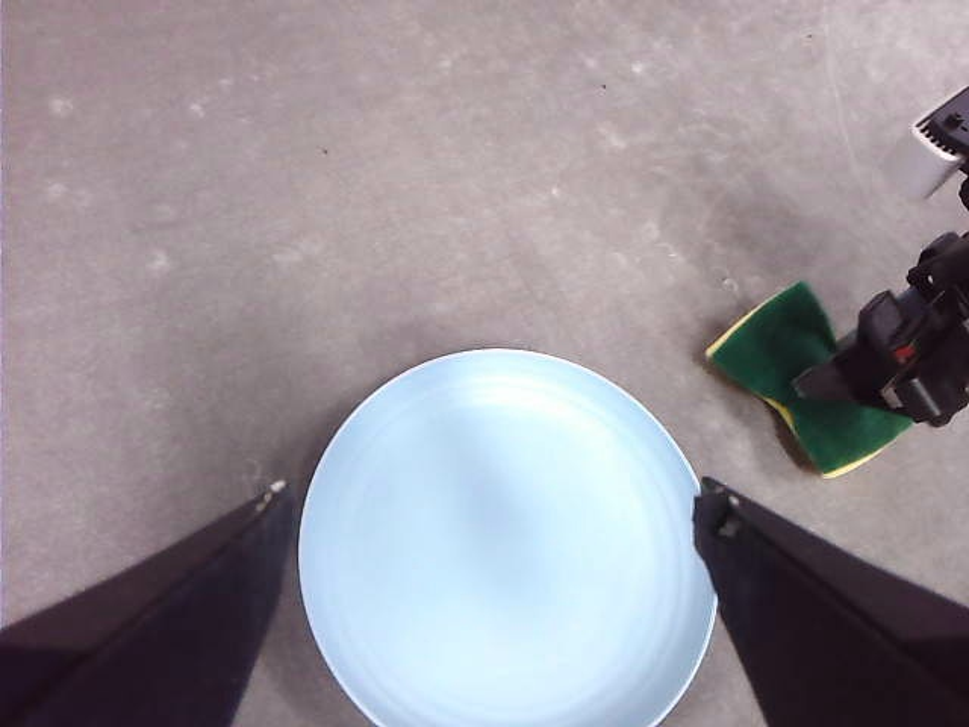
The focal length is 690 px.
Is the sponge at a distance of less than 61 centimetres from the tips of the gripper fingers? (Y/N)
Y
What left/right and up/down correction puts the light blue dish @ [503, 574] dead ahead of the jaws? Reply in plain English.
Shift it 0.4 centimetres to the right and 14.6 centimetres down.
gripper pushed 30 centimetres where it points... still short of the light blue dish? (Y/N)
N
